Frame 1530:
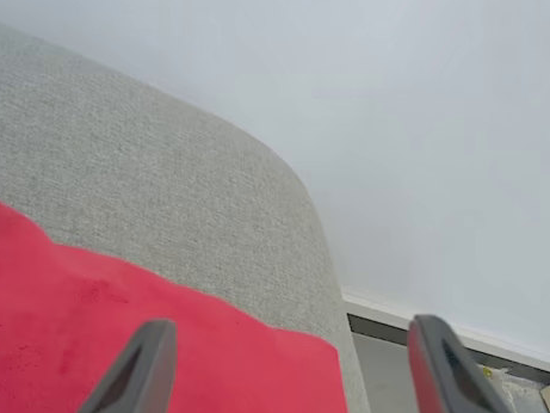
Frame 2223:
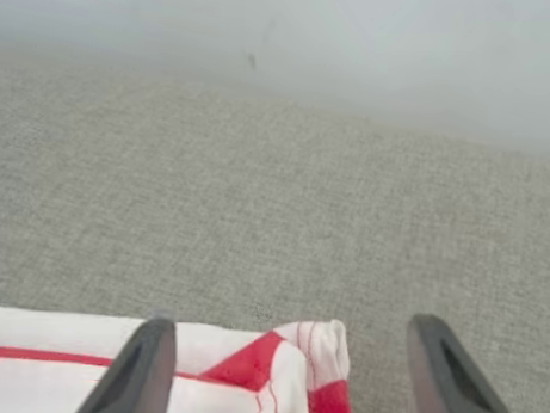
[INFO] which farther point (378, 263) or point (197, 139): Point (197, 139).
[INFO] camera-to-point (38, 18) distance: 526 millimeters.
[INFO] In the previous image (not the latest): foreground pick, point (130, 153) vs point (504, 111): Point (130, 153).
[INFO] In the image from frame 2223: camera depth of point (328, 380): 171 millimeters.
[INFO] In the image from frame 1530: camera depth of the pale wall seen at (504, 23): 556 millimeters.
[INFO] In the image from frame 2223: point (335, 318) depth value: 194 millimeters.
